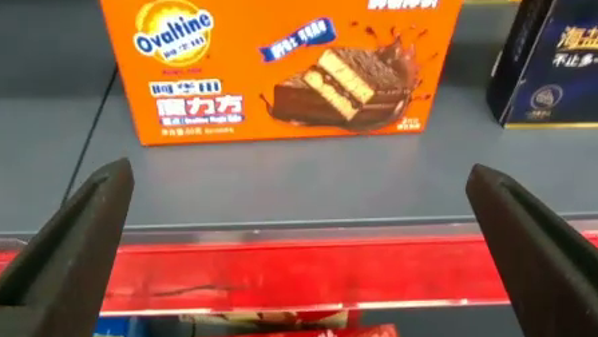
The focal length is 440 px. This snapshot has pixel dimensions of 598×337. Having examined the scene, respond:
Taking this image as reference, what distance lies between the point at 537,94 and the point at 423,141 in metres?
0.071

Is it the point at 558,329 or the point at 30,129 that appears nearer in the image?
the point at 558,329

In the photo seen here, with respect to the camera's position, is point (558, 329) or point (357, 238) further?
point (357, 238)

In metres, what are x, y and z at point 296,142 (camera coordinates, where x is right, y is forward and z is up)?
(-0.002, 0.281, 0.016)

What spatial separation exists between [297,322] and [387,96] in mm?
368

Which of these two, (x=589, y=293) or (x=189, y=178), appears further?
(x=189, y=178)

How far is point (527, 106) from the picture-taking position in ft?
0.932

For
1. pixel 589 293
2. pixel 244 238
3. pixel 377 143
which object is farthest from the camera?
pixel 377 143

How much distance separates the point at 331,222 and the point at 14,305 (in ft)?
0.567

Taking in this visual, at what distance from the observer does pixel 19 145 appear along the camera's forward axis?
0.274m

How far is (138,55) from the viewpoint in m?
0.240

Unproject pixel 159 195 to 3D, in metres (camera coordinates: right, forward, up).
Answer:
(-0.078, 0.244, -0.015)

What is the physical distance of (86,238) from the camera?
0.294 feet

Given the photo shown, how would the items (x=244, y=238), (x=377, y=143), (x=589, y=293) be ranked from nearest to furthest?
(x=589, y=293) < (x=244, y=238) < (x=377, y=143)

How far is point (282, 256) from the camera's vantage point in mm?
227

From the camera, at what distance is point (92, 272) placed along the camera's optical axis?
3.64 inches

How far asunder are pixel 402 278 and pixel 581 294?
0.159 m

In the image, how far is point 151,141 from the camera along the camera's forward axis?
27.3 cm

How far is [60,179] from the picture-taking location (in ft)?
0.828

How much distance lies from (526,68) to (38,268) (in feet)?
0.887

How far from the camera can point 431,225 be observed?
0.770ft

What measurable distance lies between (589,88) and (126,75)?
271 millimetres

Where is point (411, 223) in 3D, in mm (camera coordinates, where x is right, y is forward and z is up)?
(58, 235, -29)
